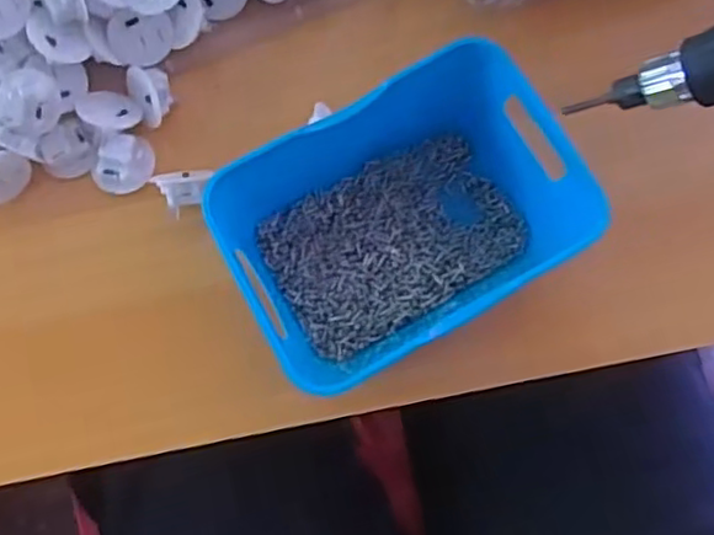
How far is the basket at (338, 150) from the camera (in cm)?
35.4
